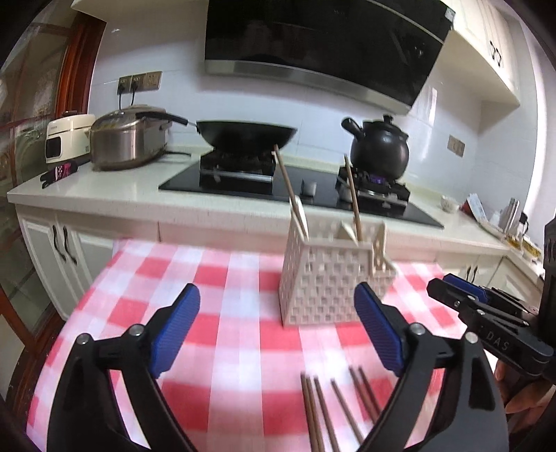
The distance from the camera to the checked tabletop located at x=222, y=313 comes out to 29 centimeters.
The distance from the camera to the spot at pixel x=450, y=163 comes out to 95 centimeters.
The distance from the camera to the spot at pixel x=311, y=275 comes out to 23 centimeters.
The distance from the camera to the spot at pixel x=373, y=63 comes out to 58 centimeters.
